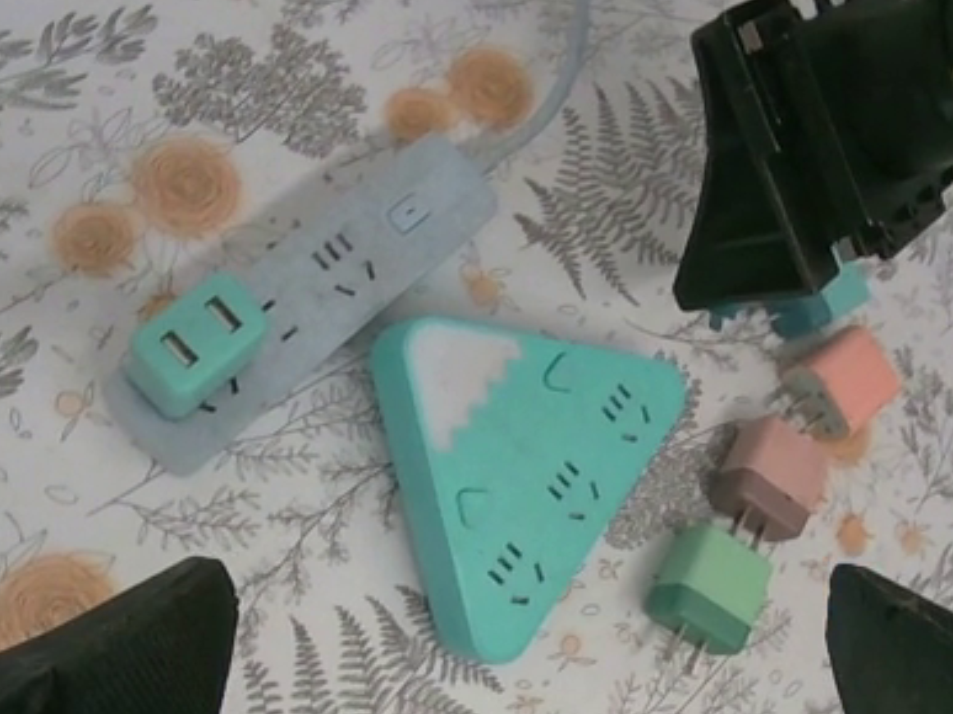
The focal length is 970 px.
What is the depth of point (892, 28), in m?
0.303
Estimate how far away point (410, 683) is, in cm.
38.5
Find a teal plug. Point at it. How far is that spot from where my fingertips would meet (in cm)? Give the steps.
Where the fingertips would meet: at (525, 581), depth ≈ 14.9 cm
Teal plug: at (200, 340), depth ≈ 30.2 cm
Forward = object depth − fingertip depth = 30.2 − 14.9 = 15.3 cm
Right of the fingertips ≈ -10.1 cm
Down from the fingertips ≈ -5.6 cm
Straight-line distance = √(forward² + right² + down²) = √(15.3² + (-10.1)² + (-5.6)²) = 19.2 cm
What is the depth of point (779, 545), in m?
0.464
